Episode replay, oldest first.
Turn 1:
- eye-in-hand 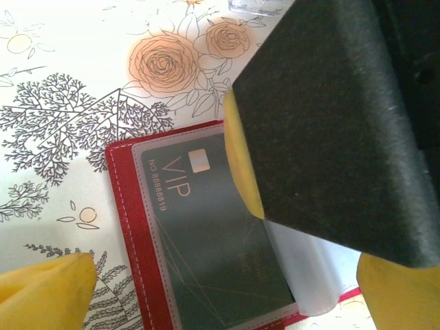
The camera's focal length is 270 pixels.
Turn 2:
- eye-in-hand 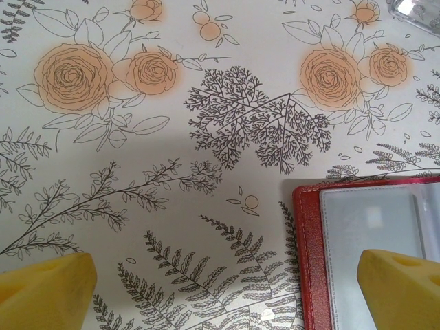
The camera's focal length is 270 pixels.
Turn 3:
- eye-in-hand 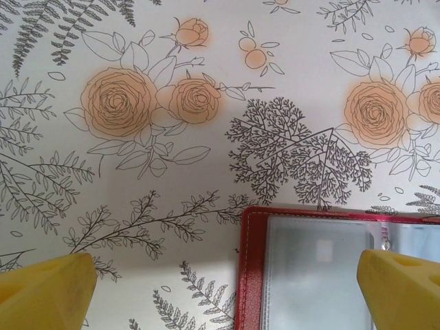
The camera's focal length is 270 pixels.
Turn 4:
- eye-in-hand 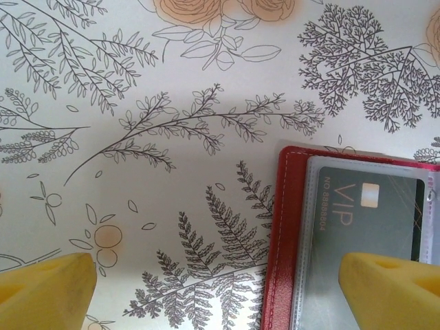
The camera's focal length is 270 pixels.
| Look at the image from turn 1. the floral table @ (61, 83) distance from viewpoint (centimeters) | 14.1 |
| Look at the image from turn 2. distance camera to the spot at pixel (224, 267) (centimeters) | 13.8 |
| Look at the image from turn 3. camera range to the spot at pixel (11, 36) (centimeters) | 14.3 |
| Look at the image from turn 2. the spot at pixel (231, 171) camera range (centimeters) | 14.6 |
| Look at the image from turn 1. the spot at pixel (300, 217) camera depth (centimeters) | 6.1 |
